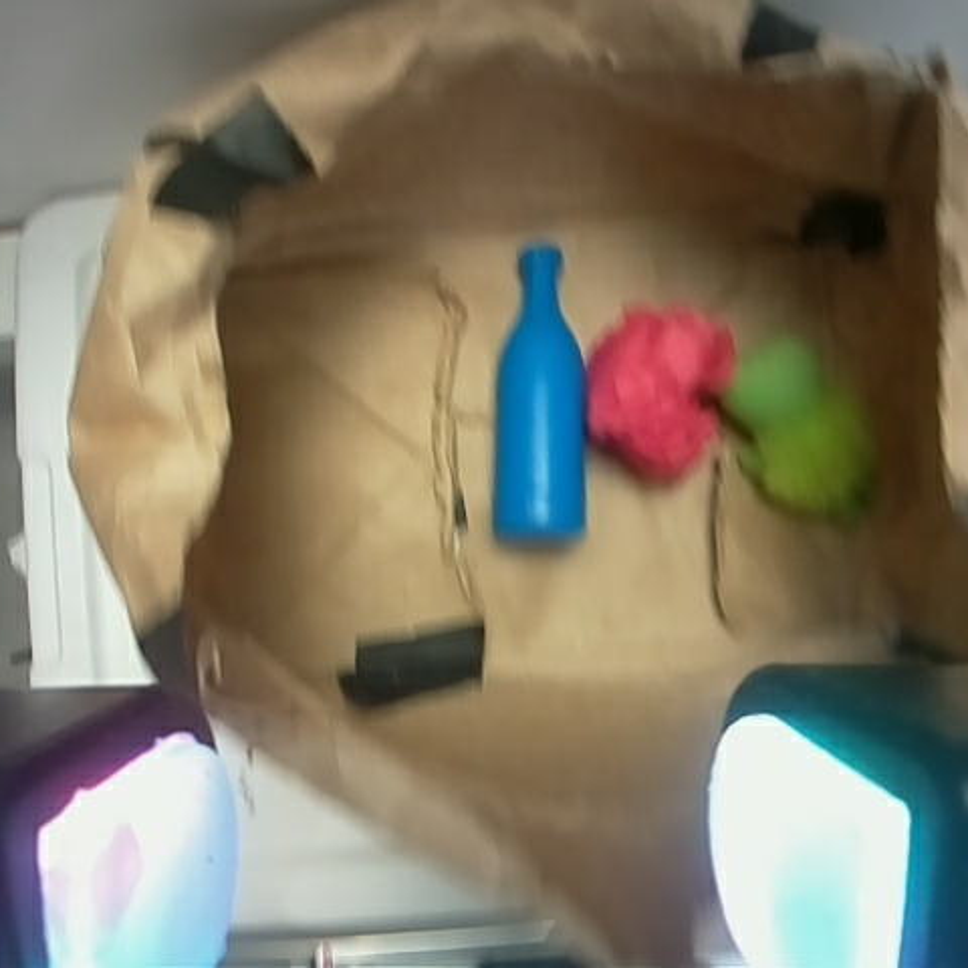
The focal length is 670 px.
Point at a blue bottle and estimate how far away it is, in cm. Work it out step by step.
Position in the image: (541, 408)
Opposite edges: (539, 243), (539, 547)
Apparent size = 547 - 243 = 304 px
Real size ≈ 11.5 cm
Distance = focal length * real size / apparent size = 670 * 11.5 / 304 = 25.3 cm
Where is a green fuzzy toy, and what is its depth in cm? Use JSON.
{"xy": [805, 432], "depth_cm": 23.0}
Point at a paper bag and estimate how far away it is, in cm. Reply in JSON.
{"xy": [142, 384], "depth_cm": 15.5}
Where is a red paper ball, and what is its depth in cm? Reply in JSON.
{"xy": [658, 388], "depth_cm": 21.9}
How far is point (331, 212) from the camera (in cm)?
25.0
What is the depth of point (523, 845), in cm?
14.1
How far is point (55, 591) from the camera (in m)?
0.256
